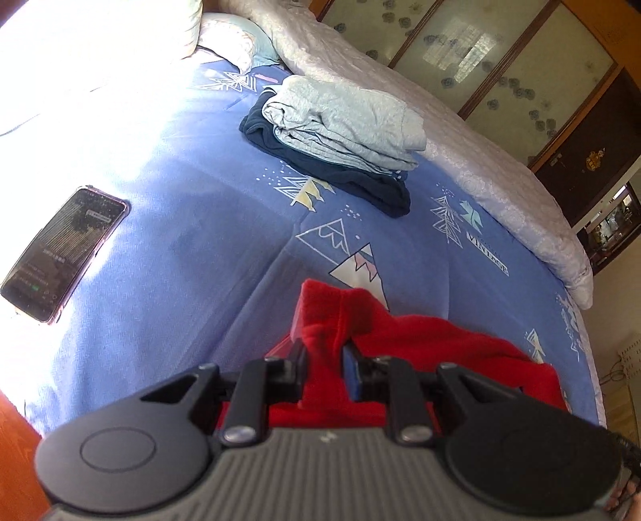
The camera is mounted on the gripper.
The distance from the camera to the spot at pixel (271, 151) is 44.4 cm.
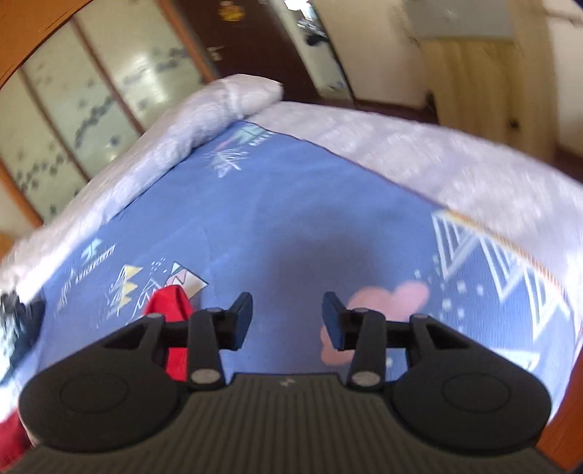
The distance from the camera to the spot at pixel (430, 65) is 72.3 cm.
